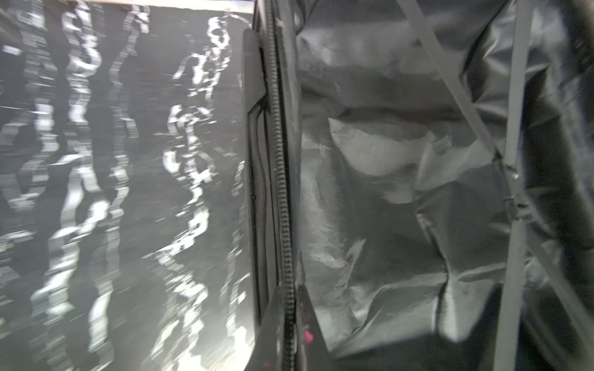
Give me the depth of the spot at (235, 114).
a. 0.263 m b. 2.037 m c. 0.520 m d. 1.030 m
a.
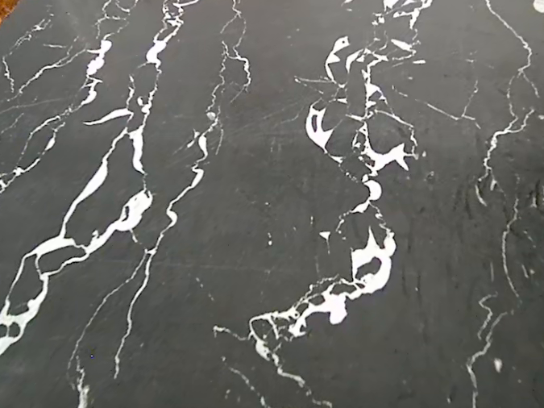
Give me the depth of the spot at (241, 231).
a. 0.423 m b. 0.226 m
b.
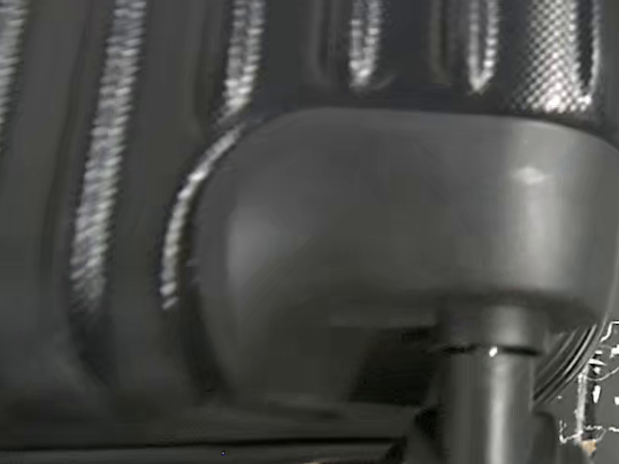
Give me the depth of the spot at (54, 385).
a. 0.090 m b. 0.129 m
b.
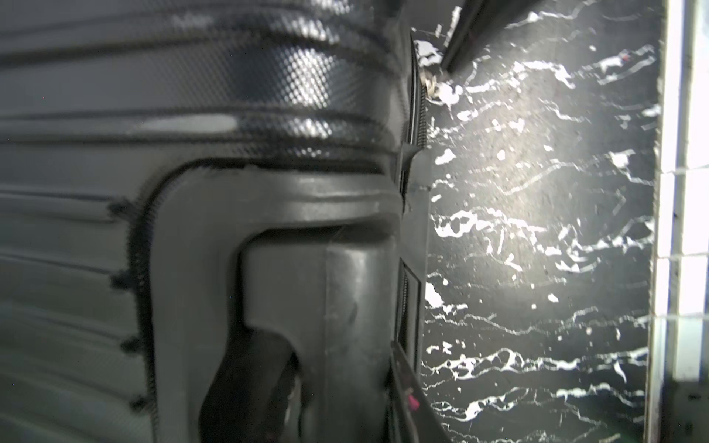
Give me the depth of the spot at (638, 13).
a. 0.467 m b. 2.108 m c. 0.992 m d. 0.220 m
d.
